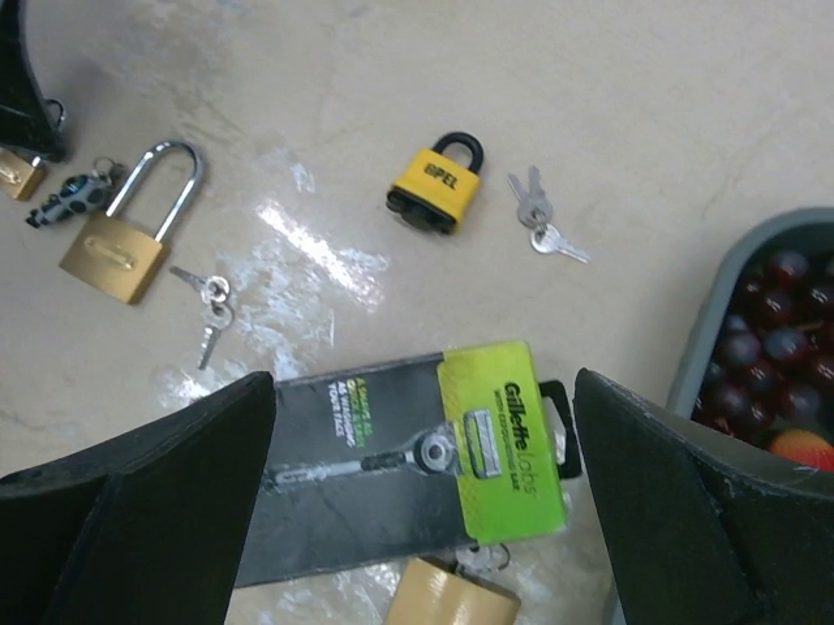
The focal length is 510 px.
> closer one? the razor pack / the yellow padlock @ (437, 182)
the razor pack
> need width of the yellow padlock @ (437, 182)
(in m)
0.044 m, roughly.
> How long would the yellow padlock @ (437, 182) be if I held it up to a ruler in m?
Roughly 0.071 m.
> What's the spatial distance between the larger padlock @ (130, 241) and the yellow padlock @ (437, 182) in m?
Approximately 0.202 m.
